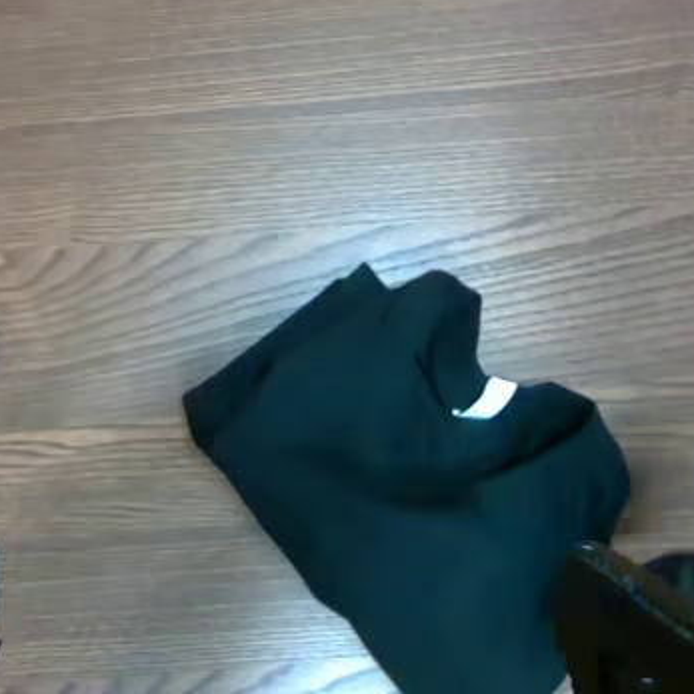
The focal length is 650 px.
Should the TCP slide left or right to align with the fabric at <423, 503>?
right
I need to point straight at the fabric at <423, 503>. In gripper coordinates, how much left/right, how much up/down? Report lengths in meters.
right 0.089 m, down 0.199 m
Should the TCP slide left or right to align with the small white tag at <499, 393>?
right
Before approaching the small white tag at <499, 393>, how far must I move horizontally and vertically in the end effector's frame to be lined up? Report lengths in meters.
right 0.145 m, down 0.151 m
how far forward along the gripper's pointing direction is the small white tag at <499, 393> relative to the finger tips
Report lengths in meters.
0.299 m
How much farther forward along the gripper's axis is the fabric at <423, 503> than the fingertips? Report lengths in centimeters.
24.7 cm
